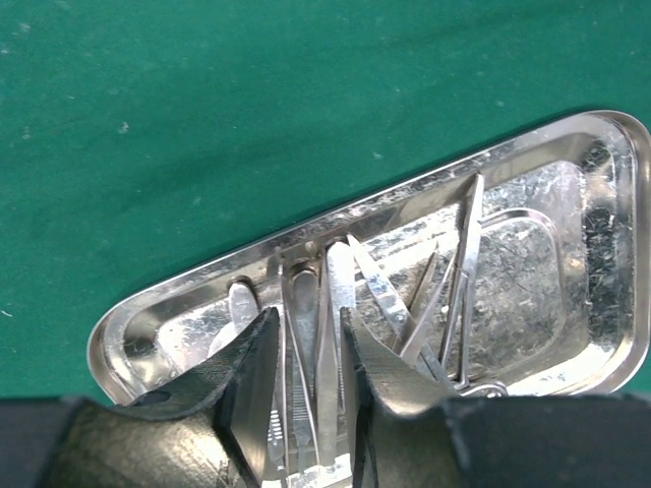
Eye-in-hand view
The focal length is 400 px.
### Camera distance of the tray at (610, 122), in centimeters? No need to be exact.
16 centimeters

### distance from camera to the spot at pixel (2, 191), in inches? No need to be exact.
5 inches

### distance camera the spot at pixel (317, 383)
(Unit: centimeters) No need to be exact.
19 centimeters

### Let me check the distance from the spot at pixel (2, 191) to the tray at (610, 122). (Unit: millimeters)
232 millimeters

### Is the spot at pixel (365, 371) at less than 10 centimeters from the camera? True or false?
true

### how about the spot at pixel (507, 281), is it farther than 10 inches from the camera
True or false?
false

